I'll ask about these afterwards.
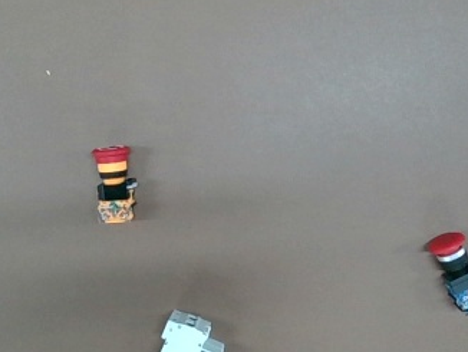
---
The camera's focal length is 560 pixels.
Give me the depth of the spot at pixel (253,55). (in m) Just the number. 0.574
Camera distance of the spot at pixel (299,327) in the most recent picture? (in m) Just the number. 0.597
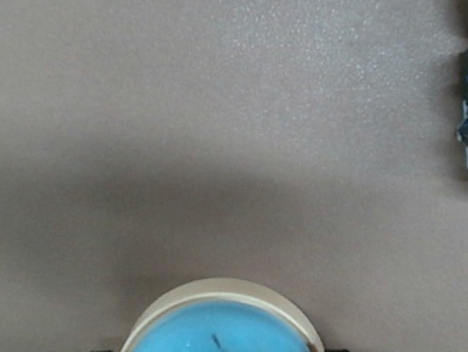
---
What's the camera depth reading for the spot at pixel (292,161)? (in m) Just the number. 0.162
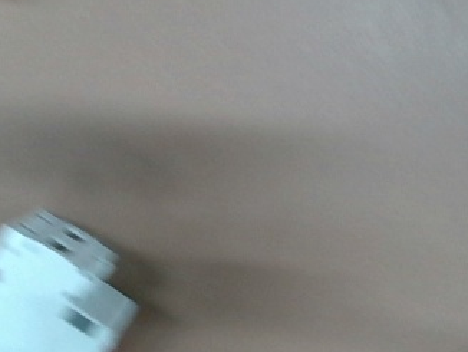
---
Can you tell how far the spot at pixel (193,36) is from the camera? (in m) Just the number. 0.260
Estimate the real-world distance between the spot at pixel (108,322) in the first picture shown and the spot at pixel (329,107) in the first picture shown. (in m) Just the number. 0.332
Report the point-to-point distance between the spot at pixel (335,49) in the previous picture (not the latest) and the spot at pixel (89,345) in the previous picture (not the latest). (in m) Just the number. 0.115
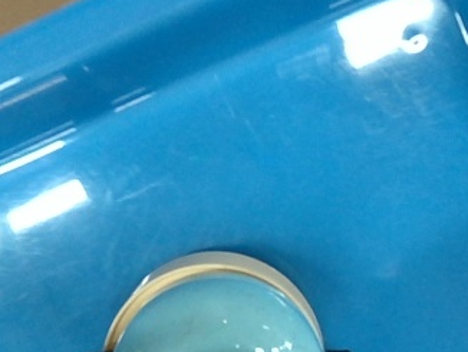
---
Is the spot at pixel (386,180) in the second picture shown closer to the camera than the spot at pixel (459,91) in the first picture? yes
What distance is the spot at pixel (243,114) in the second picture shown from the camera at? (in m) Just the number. 0.161
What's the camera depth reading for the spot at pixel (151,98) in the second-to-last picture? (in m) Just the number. 0.267
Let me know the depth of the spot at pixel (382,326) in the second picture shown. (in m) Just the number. 0.167
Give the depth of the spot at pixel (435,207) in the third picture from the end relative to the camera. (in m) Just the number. 0.162
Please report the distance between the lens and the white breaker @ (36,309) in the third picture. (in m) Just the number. 0.254
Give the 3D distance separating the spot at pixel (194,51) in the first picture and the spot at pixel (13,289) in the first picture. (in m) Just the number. 0.325
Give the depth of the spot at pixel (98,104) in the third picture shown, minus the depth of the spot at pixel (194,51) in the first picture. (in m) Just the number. -0.307
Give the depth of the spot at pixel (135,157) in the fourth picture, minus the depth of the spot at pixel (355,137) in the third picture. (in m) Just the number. -0.090
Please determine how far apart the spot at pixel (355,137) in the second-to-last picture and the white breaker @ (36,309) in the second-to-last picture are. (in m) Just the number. 0.167
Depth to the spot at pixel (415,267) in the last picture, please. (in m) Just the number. 0.165
